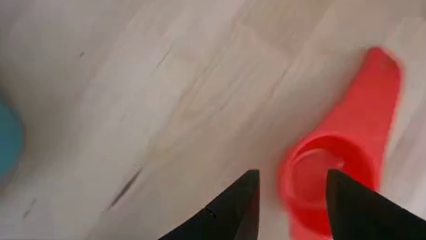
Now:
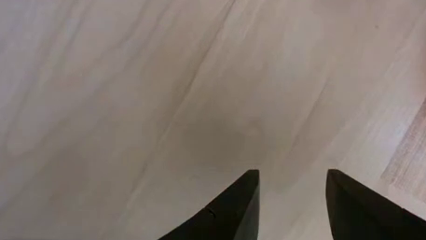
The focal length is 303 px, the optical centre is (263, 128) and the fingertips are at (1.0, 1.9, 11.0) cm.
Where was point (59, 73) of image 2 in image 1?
[186, 110]
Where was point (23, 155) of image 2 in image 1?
[163, 152]
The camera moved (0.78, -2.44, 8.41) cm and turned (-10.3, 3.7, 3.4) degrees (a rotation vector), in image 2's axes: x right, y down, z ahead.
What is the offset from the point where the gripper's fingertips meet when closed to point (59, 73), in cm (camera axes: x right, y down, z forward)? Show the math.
Same point in image 1: (186, 110)
Lens distortion: small
Without the rotation = (186, 110) rotated by (10.3, -3.7, -3.4) degrees = (160, 59)
Disparity in x = 160 - 59 = 101 px
Pixels from centre = 160 - 263 = -103 px
Depth = (focal length · move right - pixels from centre · move ahead) / disparity = (303 · 0.78 - (-103) · 8.41) / 101 = (236.34 - (-866.23)) / 101 = 1102.57 / 101 = 10.9 cm
Right of the camera ≈ -7.5 cm
Down from the camera ≈ -2.0 cm
Offset = (right, down, depth) - fingertips = (-7.5, -2.0, 10.9) - (1.0, 1.9, 11.0) = (-8.5, -3.9, -0.1) cm
Would closing now pinch that exact spot? no
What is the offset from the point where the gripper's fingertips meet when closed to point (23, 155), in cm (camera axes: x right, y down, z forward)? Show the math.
Same point in image 1: (163, 152)
Lens distortion: small
Without the rotation = (163, 152) rotated by (10.3, -3.7, -3.4) degrees = (141, 104)
Disparity in x = 141 - 23 = 118 px
Pixels from centre = 141 - 263 = -122 px
Depth = (focal length · move right - pixels from centre · move ahead) / disparity = (303 · 0.78 - (-122) · 8.41) / 118 = (236.34 - (-1026.02)) / 118 = 1262.36 / 118 = 10.7 cm
Right of the camera = (x - centre x) · depth / focal length = (23 - 263) · 10.7 / 303 = -8.5 cm
Down from the camera = (y - centre y) · depth / focal length = (155 - 128) · 10.7 / 303 = 1.0 cm
Offset = (right, down, depth) - fingertips = (-8.5, 1.0, 10.7) - (1.0, 1.9, 11.0) = (-9.5, -0.9, -0.3) cm
Would closing now pinch that exact spot? no
